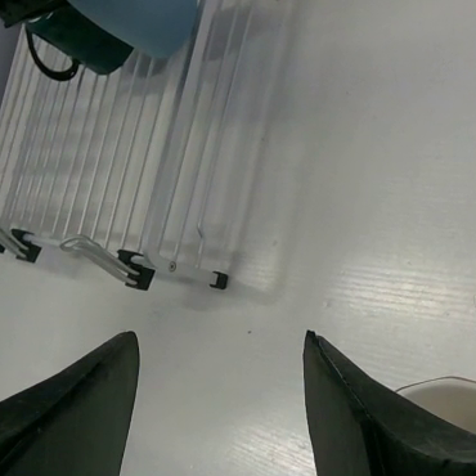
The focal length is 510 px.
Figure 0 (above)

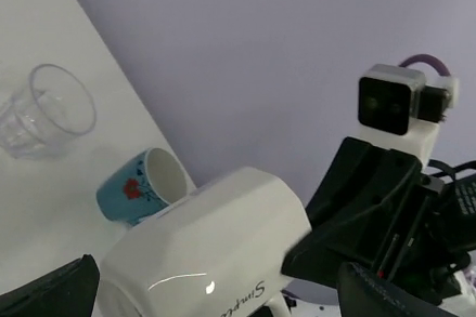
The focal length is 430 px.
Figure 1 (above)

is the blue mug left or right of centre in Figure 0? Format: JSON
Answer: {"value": "left"}
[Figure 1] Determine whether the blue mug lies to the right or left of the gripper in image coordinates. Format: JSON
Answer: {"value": "left"}
